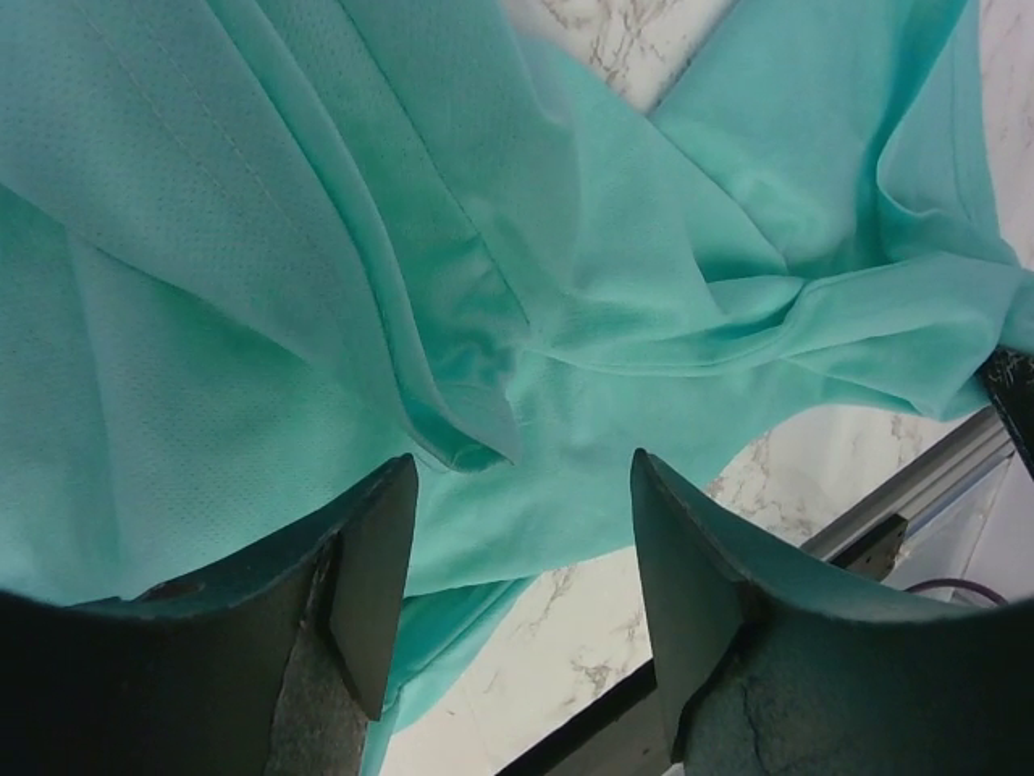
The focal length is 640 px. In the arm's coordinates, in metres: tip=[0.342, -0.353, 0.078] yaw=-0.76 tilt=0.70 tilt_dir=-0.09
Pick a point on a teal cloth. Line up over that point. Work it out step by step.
Teal cloth: at (320, 238)
Where the gripper would land: (501, 454)
Gap right in the image ≈ -0.031 m
Gap up in the image ≈ 0.053 m
Image right, in the arm's axes = (cos(yaw), sin(yaw)) = (cos(-0.76), sin(-0.76)) = (0.725, -0.689)
Image up, in the arm's axes = (-sin(yaw), cos(yaw)) = (0.689, 0.725)
Move = gap right × image right + gap up × image up = -0.031 × (0.725, -0.689) + 0.053 × (0.689, 0.725) = (0.014, 0.060) m
Goal = tip + move = (0.342, -0.353) + (0.014, 0.060) = (0.356, -0.293) m
Distance to move = √(0.014² + 0.060²) = 0.062 m
Lined up to begin with (within 0.02 m)? 0.062 ≥ 0.02, so no
